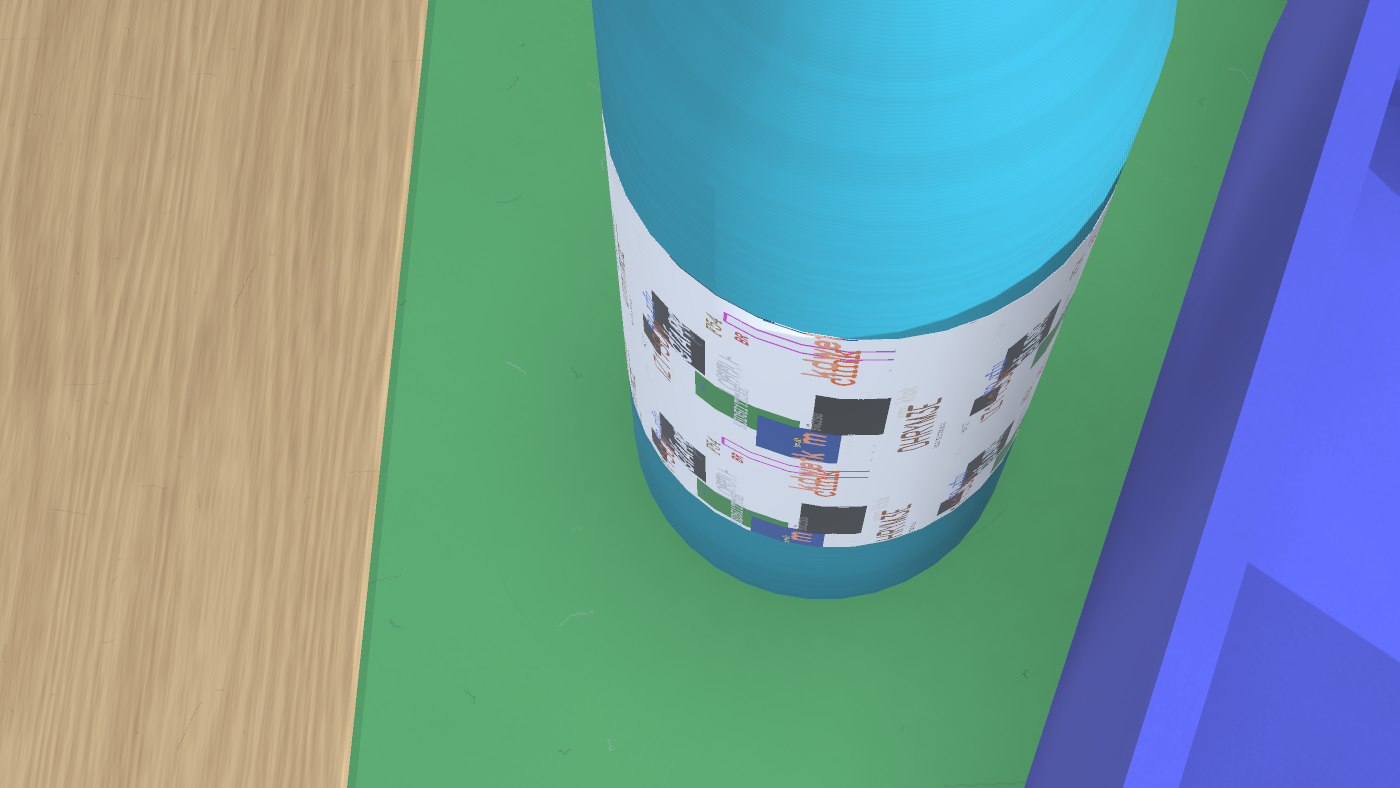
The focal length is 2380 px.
How far away does the spot at 680,49 sit from the point where this was shot in mm?
=> 289
What's the camera depth reading for the spot at 1018,356 in mm?
=> 363
Give me the direct distance from the spot at 1018,356 to the spot at 710,222. Measure in mm.
=> 73
Please give distance of the spot at 733,580 from the spot at 680,49. Measure in mm.
=> 201
How much farther off is the spot at 733,580 than the spot at 710,222 in mm?
=> 164
I need to know if the spot at 972,694 is closer than 1000 millimetres to the camera.
=> Yes.
From the camera, how far is the spot at 1298,718 in mm?
=> 461
